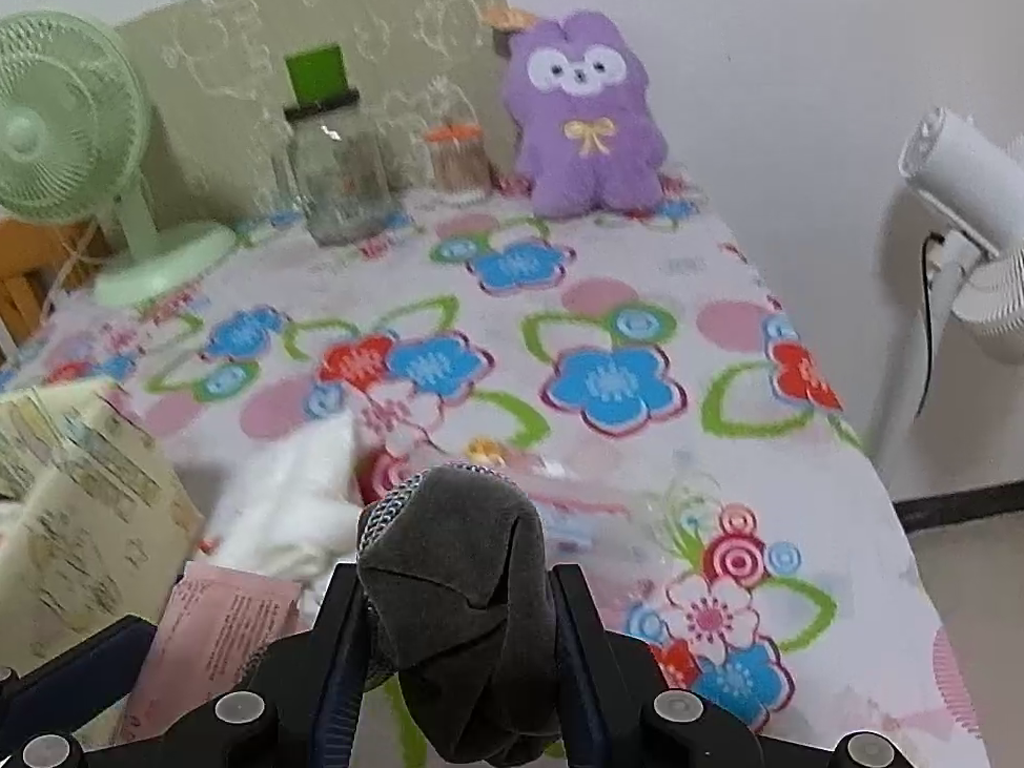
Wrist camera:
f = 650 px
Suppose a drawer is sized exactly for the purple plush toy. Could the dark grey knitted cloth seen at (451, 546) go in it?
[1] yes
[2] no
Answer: 1
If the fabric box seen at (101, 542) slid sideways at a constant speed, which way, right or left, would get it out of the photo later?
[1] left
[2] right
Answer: 2
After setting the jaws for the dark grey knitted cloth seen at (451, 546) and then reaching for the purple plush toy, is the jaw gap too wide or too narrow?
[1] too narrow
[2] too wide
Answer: 1
